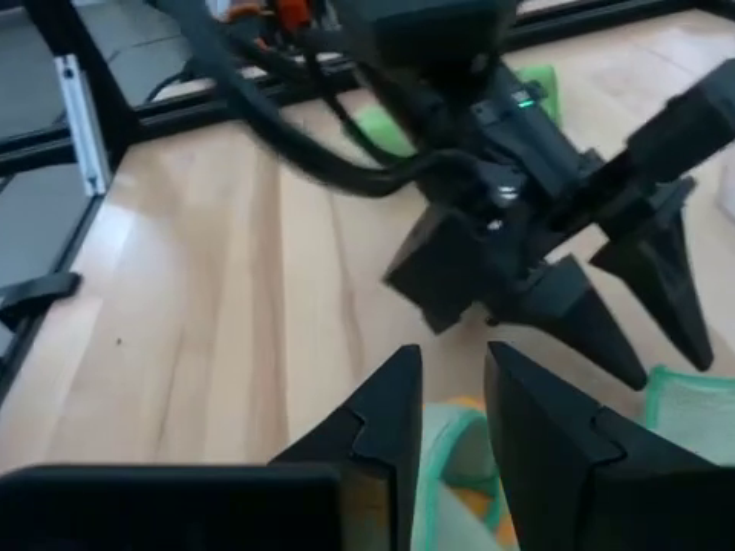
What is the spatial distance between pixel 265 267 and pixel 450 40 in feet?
0.814

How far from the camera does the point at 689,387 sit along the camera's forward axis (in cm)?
23.1

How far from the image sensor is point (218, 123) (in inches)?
23.92

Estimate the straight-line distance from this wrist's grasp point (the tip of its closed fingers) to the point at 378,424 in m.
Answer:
0.044

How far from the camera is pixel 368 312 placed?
31.9cm

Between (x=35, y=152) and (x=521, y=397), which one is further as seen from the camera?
(x=35, y=152)

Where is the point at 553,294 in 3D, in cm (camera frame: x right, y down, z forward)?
(8.4, 0.9, 21.6)

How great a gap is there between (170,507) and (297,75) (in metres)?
0.612

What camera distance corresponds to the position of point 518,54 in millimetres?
583

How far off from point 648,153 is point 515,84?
0.080 meters

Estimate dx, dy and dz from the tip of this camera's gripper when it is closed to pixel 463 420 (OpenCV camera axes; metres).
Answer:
(0.017, 0.034, 0.072)

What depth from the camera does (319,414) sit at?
0.270m

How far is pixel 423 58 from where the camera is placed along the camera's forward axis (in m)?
0.169

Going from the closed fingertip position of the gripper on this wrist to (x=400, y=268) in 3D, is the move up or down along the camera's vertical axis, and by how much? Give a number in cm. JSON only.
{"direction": "up", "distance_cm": 2.2}

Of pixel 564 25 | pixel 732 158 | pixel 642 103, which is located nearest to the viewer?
pixel 732 158

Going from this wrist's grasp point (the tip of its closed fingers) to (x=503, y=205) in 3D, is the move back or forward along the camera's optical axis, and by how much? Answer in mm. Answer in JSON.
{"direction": "forward", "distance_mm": 77}

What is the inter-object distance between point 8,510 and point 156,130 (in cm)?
64.0

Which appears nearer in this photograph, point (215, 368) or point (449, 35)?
point (449, 35)

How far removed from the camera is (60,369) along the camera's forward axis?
1.120 feet

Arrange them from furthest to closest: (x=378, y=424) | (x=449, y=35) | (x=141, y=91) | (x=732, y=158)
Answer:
(x=141, y=91)
(x=732, y=158)
(x=449, y=35)
(x=378, y=424)

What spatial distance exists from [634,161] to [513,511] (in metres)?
0.133

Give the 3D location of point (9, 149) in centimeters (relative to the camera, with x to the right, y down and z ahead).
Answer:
(-43.2, -15.3, 62.8)

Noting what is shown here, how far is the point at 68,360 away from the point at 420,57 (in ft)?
1.022

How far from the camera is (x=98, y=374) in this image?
0.329m

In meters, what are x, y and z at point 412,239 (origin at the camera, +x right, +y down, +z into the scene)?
(0.018, -0.014, 0.196)

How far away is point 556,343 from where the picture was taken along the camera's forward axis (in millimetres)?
270

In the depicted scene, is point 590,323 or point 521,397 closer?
point 521,397
